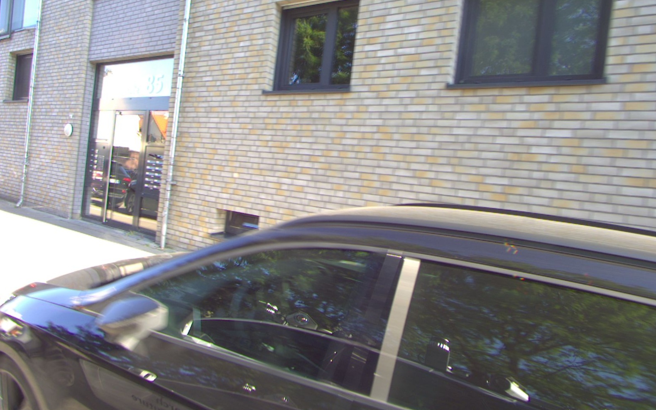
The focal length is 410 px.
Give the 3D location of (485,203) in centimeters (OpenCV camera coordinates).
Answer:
(162, -2, 434)

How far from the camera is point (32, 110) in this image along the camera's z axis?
9564 millimetres

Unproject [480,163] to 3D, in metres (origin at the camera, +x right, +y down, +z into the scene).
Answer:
(1.59, -0.42, 4.37)

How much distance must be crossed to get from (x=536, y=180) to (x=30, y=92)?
1085 centimetres

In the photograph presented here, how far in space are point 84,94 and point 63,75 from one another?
0.99m

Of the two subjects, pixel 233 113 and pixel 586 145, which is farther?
pixel 233 113

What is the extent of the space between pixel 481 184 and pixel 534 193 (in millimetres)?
495

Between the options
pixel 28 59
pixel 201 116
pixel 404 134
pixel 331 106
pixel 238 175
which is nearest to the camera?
pixel 404 134

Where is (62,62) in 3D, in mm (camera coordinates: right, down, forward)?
(-6020, -3105, 8920)

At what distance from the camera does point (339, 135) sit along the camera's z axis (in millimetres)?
5215

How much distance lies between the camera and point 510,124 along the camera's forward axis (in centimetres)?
424

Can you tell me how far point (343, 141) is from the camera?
5187 mm

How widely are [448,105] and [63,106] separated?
8.46 meters

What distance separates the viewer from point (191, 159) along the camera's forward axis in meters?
6.61

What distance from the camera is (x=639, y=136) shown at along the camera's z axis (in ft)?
12.2

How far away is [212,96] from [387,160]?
3147mm

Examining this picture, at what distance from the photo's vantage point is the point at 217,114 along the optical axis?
248 inches

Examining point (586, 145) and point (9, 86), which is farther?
point (9, 86)

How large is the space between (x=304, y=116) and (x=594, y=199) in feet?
11.1

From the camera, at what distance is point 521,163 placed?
4.16 m

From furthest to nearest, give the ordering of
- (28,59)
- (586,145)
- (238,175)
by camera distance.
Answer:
1. (28,59)
2. (238,175)
3. (586,145)

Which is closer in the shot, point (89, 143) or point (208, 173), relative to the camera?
point (208, 173)

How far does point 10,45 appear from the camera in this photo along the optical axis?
10343 millimetres
